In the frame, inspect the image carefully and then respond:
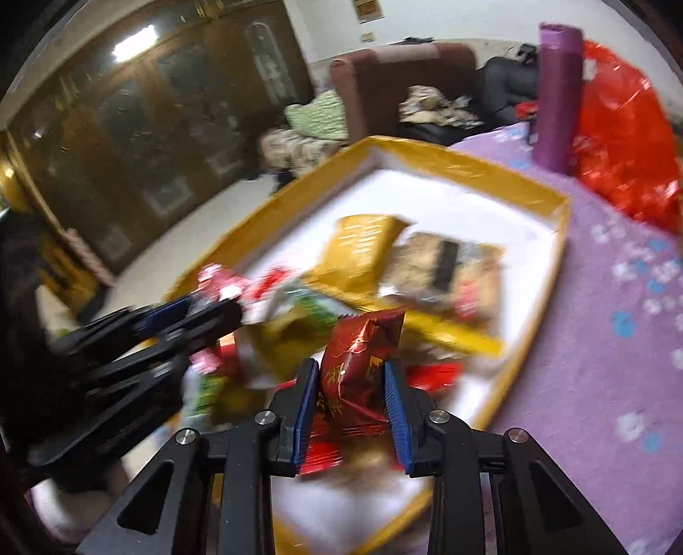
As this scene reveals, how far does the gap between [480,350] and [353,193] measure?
216 mm

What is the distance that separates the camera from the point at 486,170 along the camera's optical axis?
22.1 cm

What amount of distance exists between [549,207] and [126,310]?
34.5 centimetres

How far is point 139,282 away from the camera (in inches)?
77.75

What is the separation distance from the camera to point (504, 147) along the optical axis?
30.9 cm

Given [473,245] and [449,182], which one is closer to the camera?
[473,245]

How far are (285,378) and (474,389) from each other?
117mm

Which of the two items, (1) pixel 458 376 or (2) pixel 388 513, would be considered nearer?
(2) pixel 388 513

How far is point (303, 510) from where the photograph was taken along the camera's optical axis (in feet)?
0.354

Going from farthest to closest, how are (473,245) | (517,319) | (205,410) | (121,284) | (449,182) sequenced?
(121,284), (449,182), (473,245), (517,319), (205,410)

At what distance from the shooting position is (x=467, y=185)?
9.64 inches

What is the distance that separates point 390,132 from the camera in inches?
46.92

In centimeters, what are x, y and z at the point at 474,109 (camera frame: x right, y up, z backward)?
(71.8, 94.7, -114.1)

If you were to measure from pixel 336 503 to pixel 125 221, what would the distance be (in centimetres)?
316.1

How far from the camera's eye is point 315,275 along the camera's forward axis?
203 mm

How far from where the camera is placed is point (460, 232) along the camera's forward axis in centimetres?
21.6

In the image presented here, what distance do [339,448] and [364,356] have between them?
65mm

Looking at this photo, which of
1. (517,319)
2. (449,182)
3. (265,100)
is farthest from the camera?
(265,100)

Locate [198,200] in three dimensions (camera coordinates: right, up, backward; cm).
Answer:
(-158.0, 86.7, -259.8)

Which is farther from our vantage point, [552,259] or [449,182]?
[449,182]

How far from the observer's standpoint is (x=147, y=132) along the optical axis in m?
1.851

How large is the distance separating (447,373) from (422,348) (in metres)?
0.021

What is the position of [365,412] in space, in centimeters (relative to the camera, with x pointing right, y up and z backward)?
(1.0, -5.7, -10.3)
